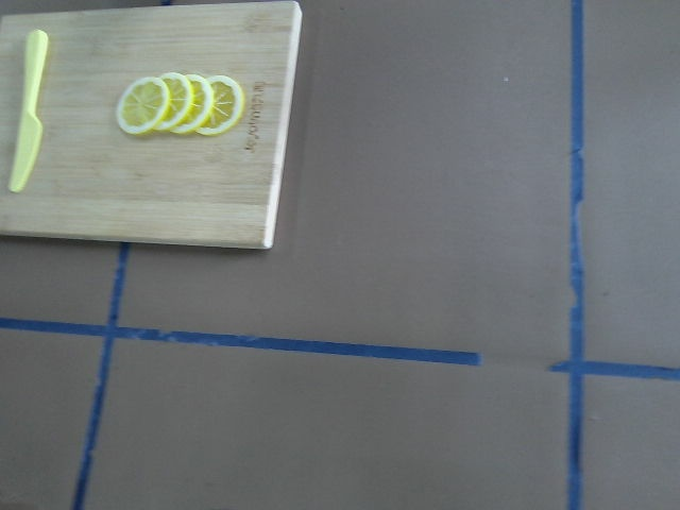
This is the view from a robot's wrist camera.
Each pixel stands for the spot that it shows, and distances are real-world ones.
So how far is point (90, 40) from point (243, 67)? Answer in a sentence.
I get 0.172 m.
So how far is point (408, 367) from point (50, 474)? Answer in a sentence.
I get 0.324 m.
So how far is point (98, 136) from point (135, 22)? Answer in a sentence.
I get 0.125 m.
is point (408, 367) closer than 0.2 m to the camera
Write 1 for yes and 0 for no.
0
Is point (79, 240) more distant from the camera than 0.33 m? Write 1 for yes and 0 for no.
1
